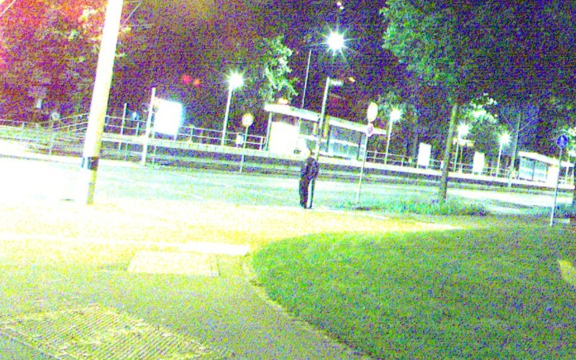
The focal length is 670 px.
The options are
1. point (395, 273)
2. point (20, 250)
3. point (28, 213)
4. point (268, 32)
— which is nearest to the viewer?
point (395, 273)

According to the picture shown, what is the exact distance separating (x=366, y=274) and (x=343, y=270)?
0.42 m

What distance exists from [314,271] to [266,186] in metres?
20.9

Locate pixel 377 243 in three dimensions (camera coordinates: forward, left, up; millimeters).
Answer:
(9511, -1279, -870)

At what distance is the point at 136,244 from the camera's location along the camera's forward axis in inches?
383

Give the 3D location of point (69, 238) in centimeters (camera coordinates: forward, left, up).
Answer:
(997, 288, -75)

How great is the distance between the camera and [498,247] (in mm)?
7759

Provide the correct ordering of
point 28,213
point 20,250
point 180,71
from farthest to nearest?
point 180,71 > point 28,213 > point 20,250

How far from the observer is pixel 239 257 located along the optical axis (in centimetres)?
925

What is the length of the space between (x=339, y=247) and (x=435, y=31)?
15.0 meters

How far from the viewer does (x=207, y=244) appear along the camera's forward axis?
10103mm

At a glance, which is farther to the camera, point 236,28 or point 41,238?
point 236,28

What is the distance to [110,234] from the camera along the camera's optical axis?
10371 mm

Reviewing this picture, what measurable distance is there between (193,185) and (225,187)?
142cm

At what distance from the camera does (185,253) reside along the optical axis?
9.20 metres

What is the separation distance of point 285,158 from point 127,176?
21.8m

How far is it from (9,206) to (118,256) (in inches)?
218

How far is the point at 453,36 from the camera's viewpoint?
26799mm

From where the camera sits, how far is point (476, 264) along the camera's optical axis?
23.0ft

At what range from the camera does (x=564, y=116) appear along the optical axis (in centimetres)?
3413

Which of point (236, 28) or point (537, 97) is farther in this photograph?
point (236, 28)

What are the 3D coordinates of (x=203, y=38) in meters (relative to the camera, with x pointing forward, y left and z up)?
(58.40, 6.72, 11.28)

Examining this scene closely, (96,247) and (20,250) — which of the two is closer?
(20,250)
